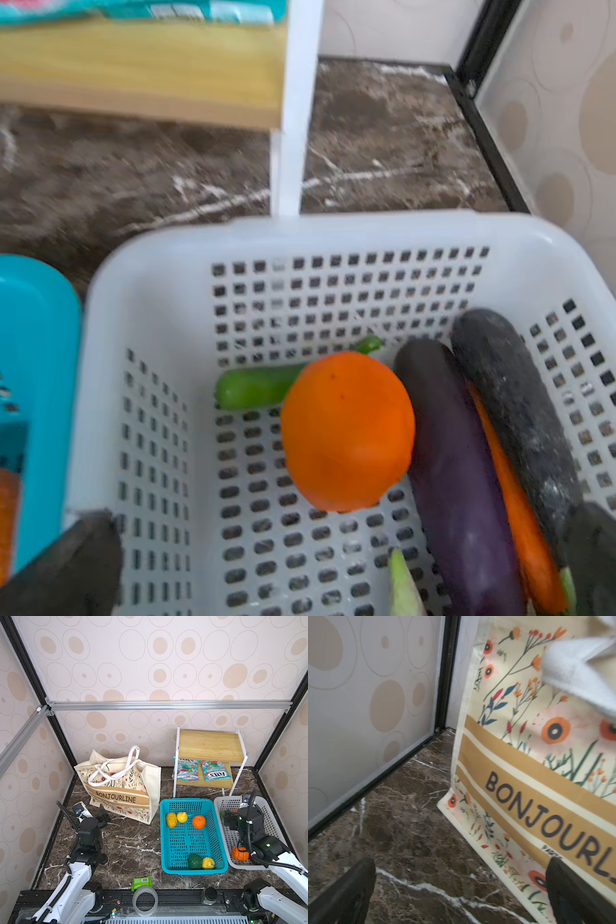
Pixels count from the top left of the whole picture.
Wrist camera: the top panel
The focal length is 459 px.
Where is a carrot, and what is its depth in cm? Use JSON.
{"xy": [515, 524], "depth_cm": 24.6}
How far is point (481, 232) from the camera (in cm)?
26.6
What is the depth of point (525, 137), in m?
0.529
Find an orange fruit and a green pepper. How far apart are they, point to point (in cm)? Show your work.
Orange fruit: pixel (348, 431), depth ~ 21.7 cm
Green pepper: pixel (262, 385), depth ~ 27.0 cm
Difference in the image plane ~ 5.0 cm
Depth difference = 27.0 - 21.7 = 5.3 cm
Straight-line distance = sqrt(difference in the image plane**2 + depth difference**2) = sqrt(5.0**2 + 5.3**2) = 7.3 cm
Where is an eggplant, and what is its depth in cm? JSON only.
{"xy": [455, 487], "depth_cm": 23.9}
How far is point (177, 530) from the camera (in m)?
0.217
